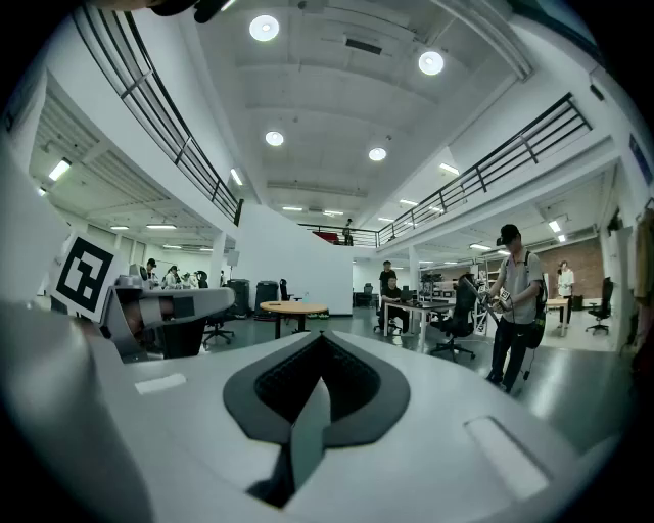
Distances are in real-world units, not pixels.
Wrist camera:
the point at (396,247) ↔ the point at (346,260) distance = 188 cm
the point at (266,124) observed depth = 368 cm
depth of the point at (396,247) = 511 cm
the point at (227,230) distance to camera = 392 cm
camera-to-point at (259,249) distance = 449 cm
the point at (346,260) camera distance = 498 cm
